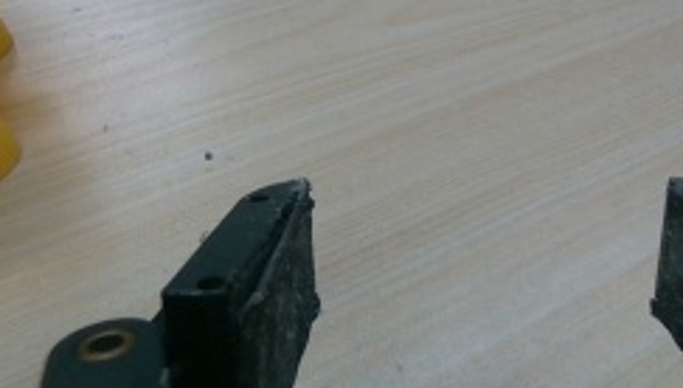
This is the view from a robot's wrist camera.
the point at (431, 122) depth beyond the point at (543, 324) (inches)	2.0
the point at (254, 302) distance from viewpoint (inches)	2.9
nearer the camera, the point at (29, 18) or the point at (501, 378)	point at (501, 378)
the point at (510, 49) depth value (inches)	8.9
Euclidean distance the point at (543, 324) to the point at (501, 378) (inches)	0.7
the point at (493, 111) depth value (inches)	8.0
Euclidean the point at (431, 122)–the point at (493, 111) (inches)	0.9
